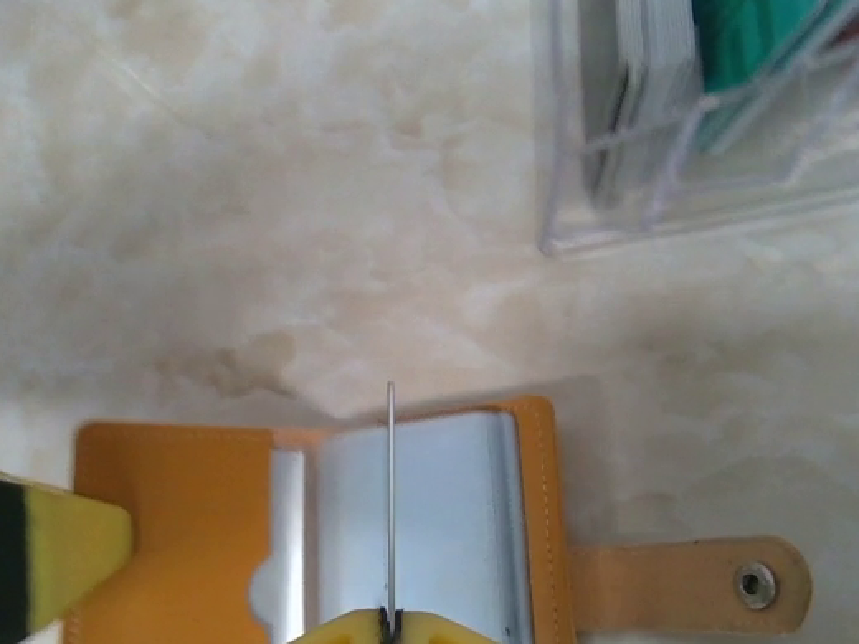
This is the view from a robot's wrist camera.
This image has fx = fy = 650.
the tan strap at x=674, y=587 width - 2.1cm.
